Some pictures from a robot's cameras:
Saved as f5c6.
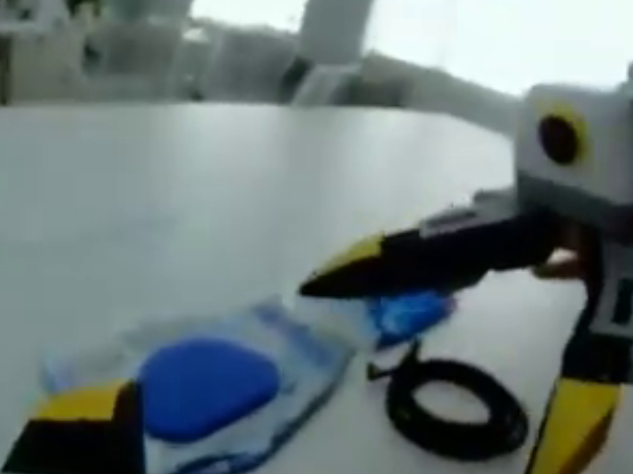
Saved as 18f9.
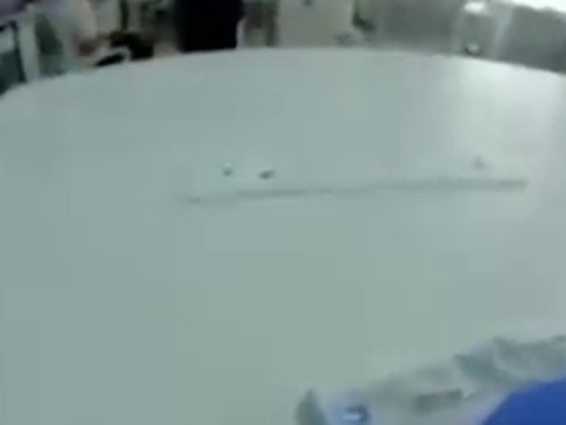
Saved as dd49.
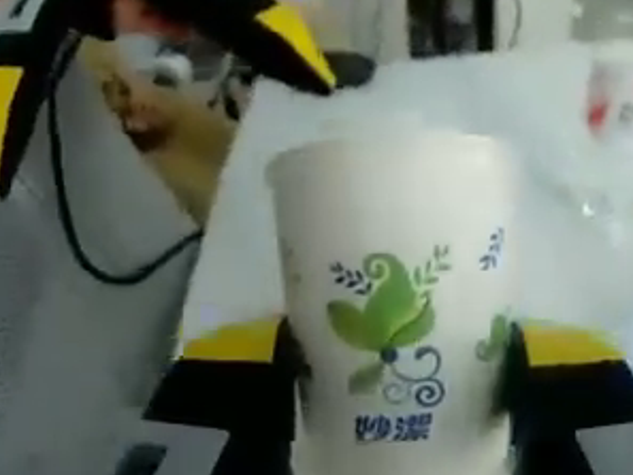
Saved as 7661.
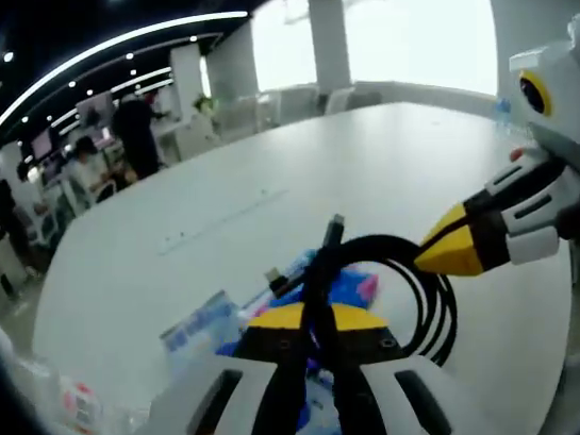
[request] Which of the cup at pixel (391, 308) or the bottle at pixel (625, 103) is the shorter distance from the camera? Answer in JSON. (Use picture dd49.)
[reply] {"answer": "cup"}
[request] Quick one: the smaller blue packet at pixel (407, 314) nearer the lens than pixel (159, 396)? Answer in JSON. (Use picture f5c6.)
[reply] {"answer": false}
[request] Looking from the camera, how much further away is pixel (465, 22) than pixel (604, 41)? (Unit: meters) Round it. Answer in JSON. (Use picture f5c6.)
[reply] {"answer_m": 0.53}
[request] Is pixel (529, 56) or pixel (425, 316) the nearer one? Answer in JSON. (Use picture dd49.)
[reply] {"answer": "pixel (425, 316)"}
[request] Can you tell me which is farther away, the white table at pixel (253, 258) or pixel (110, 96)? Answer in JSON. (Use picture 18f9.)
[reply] {"answer": "pixel (110, 96)"}
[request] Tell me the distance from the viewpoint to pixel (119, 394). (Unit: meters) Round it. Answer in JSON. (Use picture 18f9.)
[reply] {"answer_m": 0.18}
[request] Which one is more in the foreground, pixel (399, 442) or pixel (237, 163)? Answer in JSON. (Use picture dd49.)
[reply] {"answer": "pixel (399, 442)"}
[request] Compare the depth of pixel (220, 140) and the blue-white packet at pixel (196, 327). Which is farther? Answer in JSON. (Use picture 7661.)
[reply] {"answer": "pixel (220, 140)"}
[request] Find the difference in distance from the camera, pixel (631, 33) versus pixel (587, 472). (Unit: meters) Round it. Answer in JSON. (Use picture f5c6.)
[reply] {"answer_m": 1.37}
